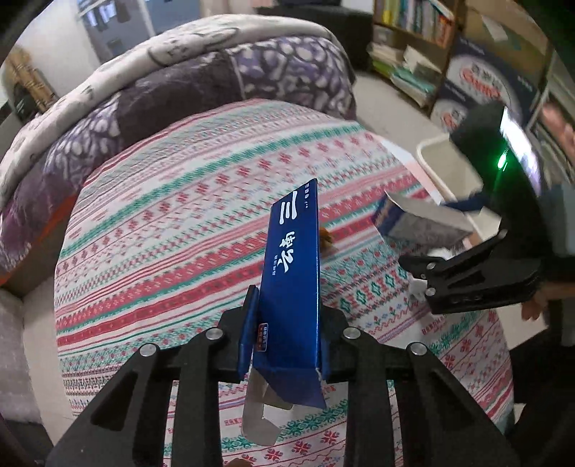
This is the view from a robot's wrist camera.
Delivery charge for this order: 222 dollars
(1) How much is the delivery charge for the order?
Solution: 222 dollars
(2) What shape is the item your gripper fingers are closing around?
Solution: It is a long, narrow box with straight edges.
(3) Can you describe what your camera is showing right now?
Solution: A black gripper holds a blue box over a cloth-covered table, while another black gripper on the right holds a second box, with a patterned sofa and a bookshelf behind.
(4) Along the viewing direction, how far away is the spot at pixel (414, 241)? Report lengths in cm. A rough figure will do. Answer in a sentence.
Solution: The camera is 20 cm from the spot at pixel (414, 241).
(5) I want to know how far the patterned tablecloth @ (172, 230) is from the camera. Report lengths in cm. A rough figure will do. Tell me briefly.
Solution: Depth: 25 cm.
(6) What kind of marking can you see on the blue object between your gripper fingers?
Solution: It has white lettering and characters printed on it.
